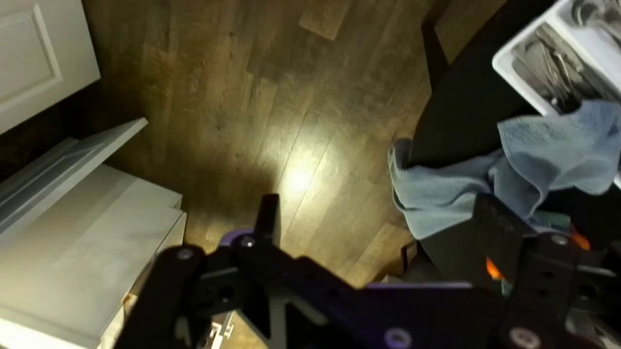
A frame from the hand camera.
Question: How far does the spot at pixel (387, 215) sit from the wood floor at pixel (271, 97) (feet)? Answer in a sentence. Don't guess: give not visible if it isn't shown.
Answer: The spot at pixel (387, 215) lies at a distance from the wood floor at pixel (271, 97) of about 2.5 feet.

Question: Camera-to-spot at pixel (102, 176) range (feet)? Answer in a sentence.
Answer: In this image, the depth of the spot at pixel (102, 176) is roughly 6.0 feet.

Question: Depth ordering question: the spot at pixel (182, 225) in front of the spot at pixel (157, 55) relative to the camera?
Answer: No

